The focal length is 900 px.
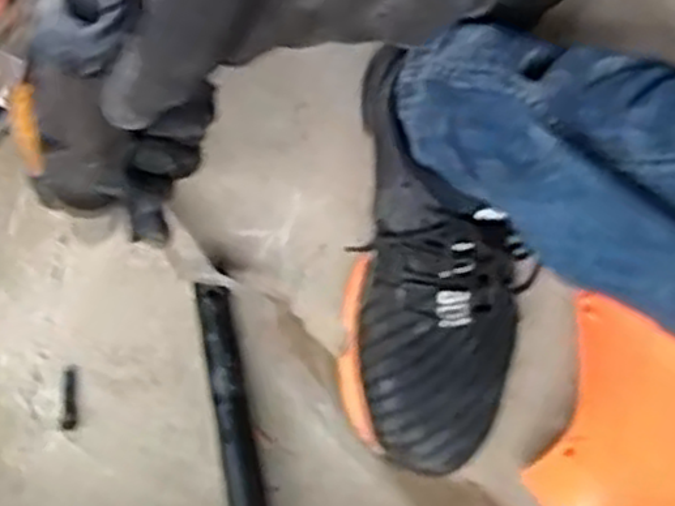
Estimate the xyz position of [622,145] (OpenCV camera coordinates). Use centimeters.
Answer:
(11.8, -4.7, 40.7)

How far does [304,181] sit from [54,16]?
1.252ft

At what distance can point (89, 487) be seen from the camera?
559mm

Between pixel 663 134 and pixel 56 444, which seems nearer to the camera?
pixel 663 134

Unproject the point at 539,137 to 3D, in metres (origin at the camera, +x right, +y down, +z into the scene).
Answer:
(0.087, -0.052, 0.417)

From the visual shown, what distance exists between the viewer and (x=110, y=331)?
0.571 meters

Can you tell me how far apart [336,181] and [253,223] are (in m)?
0.062

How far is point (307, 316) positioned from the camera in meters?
0.593

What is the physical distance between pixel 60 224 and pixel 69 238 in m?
0.010

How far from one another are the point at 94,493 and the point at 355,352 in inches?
7.20

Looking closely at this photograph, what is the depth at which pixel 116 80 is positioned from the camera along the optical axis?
0.761 ft

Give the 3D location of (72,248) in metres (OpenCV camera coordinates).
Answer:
(-0.173, -0.002, 0.570)

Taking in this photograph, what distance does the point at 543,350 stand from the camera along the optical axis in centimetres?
61.1

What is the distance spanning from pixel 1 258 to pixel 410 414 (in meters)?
0.270

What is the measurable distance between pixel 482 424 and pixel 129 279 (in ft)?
0.754

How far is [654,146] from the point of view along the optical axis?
0.390m

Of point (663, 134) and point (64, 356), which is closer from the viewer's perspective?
point (663, 134)

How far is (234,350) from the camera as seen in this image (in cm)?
56.1

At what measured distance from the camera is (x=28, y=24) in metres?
0.578

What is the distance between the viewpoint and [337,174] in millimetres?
609

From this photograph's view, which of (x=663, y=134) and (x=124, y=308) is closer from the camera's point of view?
(x=663, y=134)
